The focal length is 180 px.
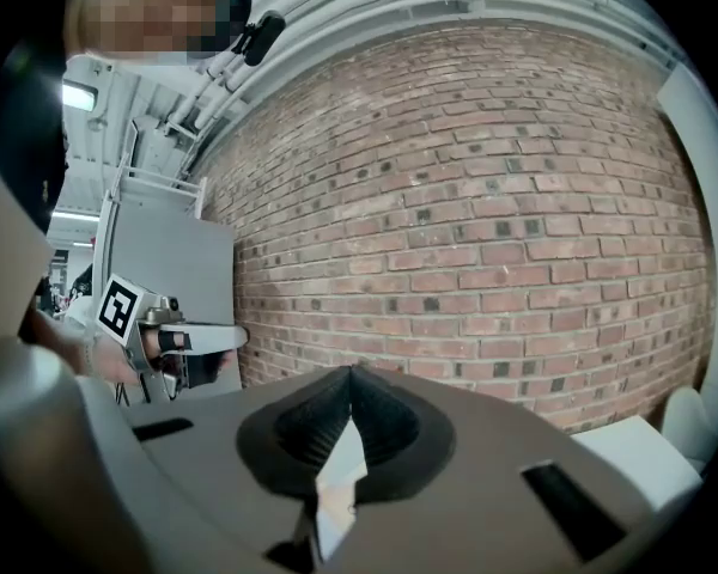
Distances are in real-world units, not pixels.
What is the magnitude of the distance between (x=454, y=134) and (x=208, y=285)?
40.52 inches

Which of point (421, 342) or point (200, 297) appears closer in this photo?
point (421, 342)

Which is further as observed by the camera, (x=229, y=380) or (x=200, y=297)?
(x=229, y=380)

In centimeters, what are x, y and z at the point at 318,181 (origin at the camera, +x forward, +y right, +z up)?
(59.2, -14.5, 38.8)

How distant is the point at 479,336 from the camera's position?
40.3 centimetres

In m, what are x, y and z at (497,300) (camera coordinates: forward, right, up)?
(0.386, 0.339, -0.036)

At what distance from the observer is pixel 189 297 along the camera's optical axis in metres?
0.537

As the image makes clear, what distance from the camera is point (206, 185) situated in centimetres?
107.5

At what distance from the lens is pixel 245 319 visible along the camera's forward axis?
2.564 feet

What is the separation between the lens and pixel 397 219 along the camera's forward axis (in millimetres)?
483

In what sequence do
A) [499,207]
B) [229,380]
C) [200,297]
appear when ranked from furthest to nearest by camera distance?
[229,380], [200,297], [499,207]

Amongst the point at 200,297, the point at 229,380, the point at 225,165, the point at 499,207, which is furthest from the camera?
the point at 225,165

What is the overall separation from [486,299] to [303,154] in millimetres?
826

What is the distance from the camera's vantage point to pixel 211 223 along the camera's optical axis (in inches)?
24.12

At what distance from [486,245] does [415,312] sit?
0.249 metres

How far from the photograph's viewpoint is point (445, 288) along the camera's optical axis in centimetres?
43.7

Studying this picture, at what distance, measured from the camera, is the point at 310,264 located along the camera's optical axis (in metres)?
0.609

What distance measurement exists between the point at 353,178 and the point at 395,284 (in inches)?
14.49

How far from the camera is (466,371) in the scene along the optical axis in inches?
16.31

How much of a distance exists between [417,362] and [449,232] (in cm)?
35.8

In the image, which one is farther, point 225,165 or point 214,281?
point 225,165

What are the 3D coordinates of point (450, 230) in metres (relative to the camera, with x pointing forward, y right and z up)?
(0.428, 0.237, 0.145)

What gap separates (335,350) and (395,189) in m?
0.536
